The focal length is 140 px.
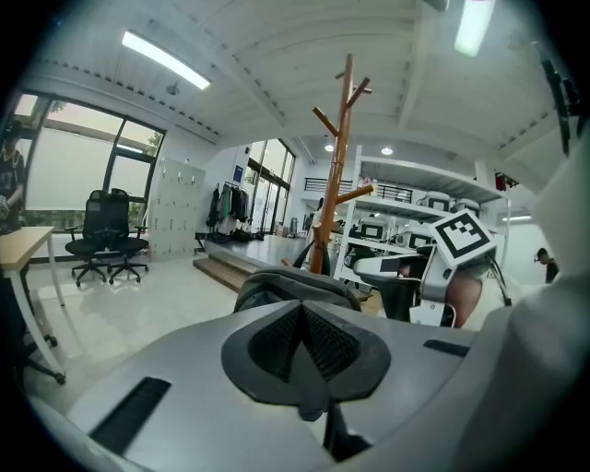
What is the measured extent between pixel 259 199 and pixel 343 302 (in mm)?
5358

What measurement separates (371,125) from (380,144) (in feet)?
12.349

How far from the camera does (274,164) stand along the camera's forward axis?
5568 mm

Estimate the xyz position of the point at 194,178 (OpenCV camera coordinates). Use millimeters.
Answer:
(-2035, -1126, 2317)

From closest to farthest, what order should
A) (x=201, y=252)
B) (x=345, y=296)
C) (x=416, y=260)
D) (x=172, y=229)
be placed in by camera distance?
(x=416, y=260)
(x=345, y=296)
(x=172, y=229)
(x=201, y=252)

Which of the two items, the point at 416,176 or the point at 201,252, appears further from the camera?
the point at 201,252

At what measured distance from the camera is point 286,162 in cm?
632.8

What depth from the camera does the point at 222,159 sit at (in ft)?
10.394

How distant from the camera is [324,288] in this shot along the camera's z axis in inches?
9.47

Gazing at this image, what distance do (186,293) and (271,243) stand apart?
2889 millimetres

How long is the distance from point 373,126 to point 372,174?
0.886 m

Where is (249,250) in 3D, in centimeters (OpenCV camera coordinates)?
(-108.5, 36.4, 308.8)

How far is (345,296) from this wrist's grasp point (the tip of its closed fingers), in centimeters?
15.1

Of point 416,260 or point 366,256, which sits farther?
point 366,256

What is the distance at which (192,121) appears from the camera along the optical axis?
6.710 feet

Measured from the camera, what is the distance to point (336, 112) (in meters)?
1.720

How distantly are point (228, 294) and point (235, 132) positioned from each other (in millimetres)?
3313

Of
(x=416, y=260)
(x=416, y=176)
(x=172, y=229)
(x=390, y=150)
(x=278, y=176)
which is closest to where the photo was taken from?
(x=416, y=260)

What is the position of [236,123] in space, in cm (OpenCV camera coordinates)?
(-122.4, -227.2, 225.6)

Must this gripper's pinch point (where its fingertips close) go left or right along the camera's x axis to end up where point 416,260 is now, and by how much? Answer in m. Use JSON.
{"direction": "right", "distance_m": 0.157}

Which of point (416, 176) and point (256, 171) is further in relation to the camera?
point (256, 171)

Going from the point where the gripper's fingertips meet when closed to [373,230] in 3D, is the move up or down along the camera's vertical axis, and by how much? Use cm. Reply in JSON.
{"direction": "up", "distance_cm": 9.1}

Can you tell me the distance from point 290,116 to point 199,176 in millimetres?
2115

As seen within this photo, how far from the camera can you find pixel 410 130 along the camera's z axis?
4.560 ft

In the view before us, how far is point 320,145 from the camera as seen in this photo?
5.643 m

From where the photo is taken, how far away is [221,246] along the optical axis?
2917 millimetres

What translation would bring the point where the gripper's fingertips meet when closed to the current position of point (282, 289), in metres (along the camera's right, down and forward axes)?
(-0.035, 0.051, 0.145)
